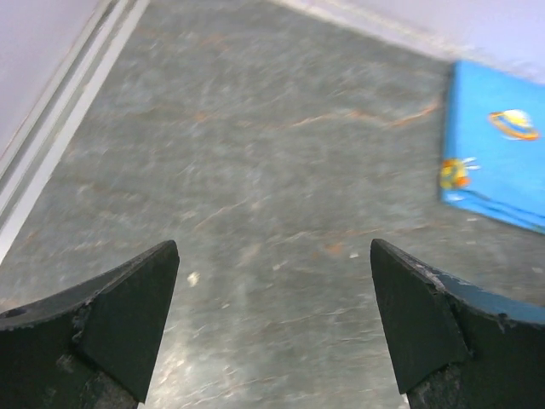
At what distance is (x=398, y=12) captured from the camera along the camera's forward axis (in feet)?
1.235

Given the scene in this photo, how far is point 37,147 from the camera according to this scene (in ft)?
0.974

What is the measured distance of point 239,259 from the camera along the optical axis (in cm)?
28.9

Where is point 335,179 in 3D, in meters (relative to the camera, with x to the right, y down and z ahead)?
(0.056, -0.024, 0.326)

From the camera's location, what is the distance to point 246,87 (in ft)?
1.132

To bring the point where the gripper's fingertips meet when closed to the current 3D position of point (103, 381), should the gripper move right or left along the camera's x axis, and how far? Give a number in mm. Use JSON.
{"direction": "left", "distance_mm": 43}

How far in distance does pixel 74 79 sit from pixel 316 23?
268 mm

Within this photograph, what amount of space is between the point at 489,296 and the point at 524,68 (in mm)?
416

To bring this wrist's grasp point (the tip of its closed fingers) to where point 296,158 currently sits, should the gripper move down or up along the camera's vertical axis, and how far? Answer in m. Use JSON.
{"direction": "up", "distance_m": 0.064}

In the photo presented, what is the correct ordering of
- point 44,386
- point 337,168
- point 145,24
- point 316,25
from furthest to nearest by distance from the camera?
point 316,25
point 145,24
point 337,168
point 44,386

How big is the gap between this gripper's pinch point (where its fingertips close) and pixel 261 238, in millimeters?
150

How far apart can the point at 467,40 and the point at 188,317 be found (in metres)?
0.418

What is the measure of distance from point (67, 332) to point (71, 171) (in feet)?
0.877

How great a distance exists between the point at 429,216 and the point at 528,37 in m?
0.227

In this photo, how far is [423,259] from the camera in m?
0.313

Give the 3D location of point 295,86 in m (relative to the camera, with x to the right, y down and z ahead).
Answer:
(0.019, -0.125, 0.354)

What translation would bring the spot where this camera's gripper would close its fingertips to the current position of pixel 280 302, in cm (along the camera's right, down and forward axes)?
(0.5, 6.4, 13.4)

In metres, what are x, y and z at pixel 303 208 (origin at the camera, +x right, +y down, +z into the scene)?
(0.024, 0.004, 0.312)

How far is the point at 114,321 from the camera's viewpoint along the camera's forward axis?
0.091 m

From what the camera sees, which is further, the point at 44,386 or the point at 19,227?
the point at 19,227

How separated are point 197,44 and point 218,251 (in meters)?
0.224

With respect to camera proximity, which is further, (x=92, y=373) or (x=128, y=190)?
(x=128, y=190)

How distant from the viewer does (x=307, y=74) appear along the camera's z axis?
361mm

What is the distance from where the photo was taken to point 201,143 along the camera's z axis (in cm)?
31.8

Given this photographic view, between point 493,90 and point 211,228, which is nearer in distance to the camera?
point 211,228

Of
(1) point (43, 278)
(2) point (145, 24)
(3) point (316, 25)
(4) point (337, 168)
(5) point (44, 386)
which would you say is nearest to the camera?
(5) point (44, 386)

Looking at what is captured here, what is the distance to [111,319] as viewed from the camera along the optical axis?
0.090 metres
